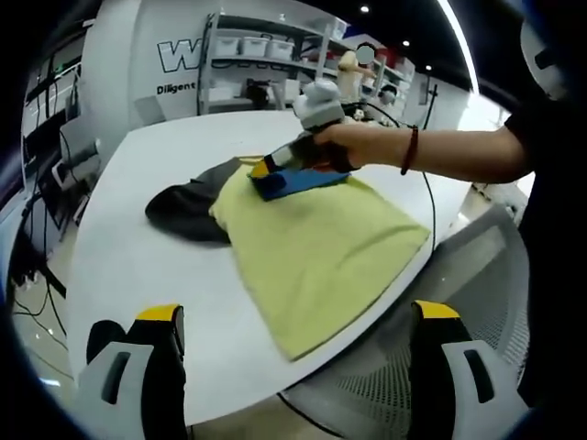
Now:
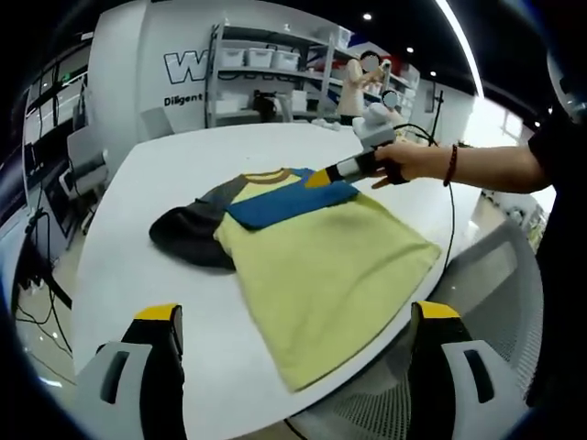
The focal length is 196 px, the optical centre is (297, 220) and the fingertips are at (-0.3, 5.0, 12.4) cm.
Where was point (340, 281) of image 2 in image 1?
[331, 257]
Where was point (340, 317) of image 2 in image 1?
[332, 289]
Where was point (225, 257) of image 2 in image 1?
[220, 231]
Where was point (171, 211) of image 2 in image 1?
[167, 189]
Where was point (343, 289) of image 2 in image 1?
[333, 264]
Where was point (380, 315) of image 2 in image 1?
[370, 289]
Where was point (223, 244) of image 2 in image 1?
[218, 219]
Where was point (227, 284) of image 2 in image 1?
[222, 257]
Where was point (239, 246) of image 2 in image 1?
[234, 221]
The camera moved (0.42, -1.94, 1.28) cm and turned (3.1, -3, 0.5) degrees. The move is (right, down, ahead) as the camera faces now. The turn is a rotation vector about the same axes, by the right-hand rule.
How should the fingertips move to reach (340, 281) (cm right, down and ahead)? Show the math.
Match in image 1: (331, 257)
Lens distortion: too large to triangulate
Estimated depth: about 25.6 cm
Right of the camera: about 5.9 cm
Down from the camera: about 8.5 cm
Offset = (right, down, depth) - fingertips = (5.9, 8.5, 25.6) - (-0.3, 5.0, 12.4) = (6.2, 3.5, 13.2) cm
Would the fingertips close on that exact spot? no
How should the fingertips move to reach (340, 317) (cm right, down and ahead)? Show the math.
Match in image 1: (332, 289)
Lens distortion: too large to triangulate
Estimated depth: about 21.2 cm
Right of the camera: about 5.2 cm
Down from the camera: about 11.8 cm
Offset = (right, down, depth) - fingertips = (5.2, 11.8, 21.2) - (-0.3, 5.0, 12.4) = (5.5, 6.8, 8.8) cm
Would the fingertips close on that exact spot? no
